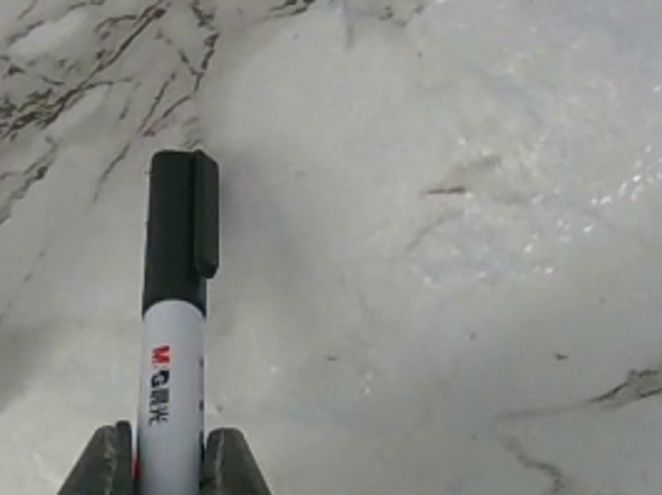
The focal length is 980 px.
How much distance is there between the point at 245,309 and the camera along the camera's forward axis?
0.197 m

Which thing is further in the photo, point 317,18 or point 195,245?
point 317,18

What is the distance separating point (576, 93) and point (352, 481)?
0.086 m

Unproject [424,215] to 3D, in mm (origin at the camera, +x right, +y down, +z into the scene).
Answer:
(18, -6, 194)

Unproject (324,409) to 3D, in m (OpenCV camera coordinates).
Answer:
(-0.002, 0.032, 0.194)

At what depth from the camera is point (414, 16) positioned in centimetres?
19.8

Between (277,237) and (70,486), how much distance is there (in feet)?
0.295

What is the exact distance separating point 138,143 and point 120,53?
0.77 inches

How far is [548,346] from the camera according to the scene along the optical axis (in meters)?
0.189

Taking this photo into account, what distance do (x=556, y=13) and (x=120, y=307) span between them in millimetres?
103

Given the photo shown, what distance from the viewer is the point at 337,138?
0.198 meters

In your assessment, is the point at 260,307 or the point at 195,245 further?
the point at 260,307

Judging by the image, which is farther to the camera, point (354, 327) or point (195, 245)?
point (354, 327)

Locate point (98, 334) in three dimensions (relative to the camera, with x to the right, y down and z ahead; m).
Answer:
(-0.049, 0.018, 0.201)

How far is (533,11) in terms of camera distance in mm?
195

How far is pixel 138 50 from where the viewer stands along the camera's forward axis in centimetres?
20.5

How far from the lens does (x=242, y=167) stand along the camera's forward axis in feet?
0.655

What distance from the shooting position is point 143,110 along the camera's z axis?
0.204 meters

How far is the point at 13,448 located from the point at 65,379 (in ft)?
0.064

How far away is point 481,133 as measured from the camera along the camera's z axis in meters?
0.194

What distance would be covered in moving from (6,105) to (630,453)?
0.145 m
